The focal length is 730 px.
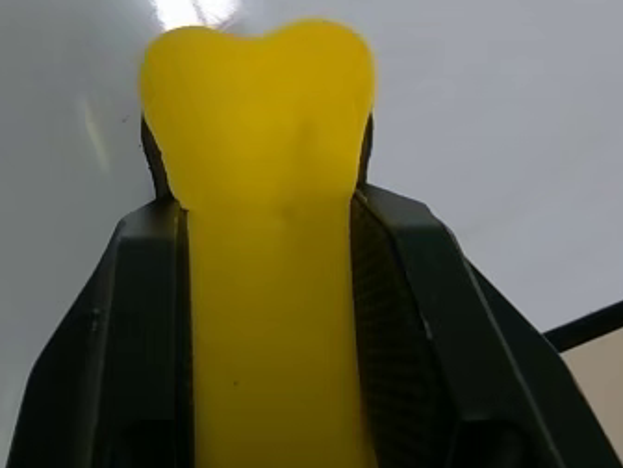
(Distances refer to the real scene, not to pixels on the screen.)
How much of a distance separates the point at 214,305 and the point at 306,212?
16mm

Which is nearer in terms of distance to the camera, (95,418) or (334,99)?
(95,418)

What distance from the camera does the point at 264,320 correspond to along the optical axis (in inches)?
3.47

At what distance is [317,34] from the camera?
9.8 cm

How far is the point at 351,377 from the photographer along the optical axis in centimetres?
8.9

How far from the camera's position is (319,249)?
0.091 metres

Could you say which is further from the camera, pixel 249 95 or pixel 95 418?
pixel 249 95

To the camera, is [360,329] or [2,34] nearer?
[360,329]

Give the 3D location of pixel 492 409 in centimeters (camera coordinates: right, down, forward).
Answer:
(1.5, 1.4, 6.5)

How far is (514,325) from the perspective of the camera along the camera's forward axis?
73 mm

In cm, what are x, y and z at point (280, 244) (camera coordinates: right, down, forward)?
(-0.4, 0.1, 9.0)

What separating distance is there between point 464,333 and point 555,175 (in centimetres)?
13.0

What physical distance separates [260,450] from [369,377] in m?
0.015

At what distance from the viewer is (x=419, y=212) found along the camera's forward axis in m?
0.087

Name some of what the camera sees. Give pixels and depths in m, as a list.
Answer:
- yellow eraser (260,171): 0.090 m

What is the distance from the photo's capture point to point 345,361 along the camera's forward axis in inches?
3.54

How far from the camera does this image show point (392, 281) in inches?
3.08

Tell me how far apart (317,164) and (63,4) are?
0.354 ft
